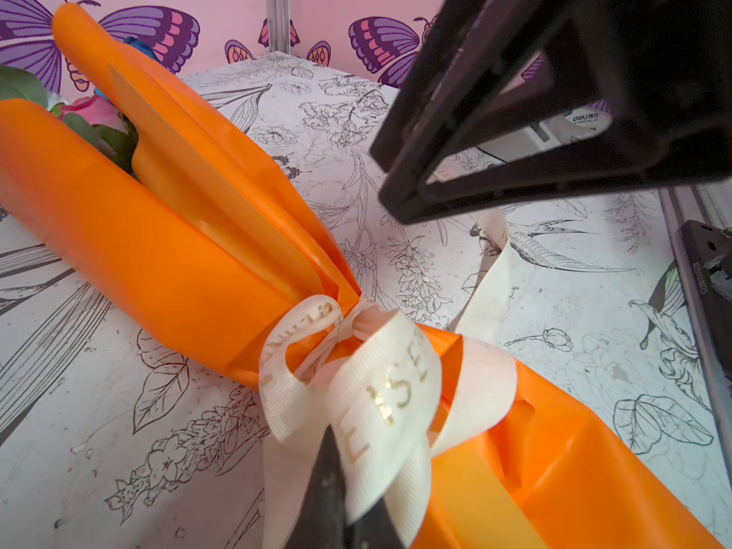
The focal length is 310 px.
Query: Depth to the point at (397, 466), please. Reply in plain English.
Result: The point at (397, 466) sits about 7.2 cm away.
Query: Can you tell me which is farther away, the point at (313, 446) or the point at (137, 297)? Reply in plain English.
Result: It would be the point at (137, 297).
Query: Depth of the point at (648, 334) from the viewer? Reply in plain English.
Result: About 26.4 cm from the camera.
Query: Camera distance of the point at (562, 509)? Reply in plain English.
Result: 14.9 cm.
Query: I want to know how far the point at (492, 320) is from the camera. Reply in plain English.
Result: I'd estimate 24.7 cm.
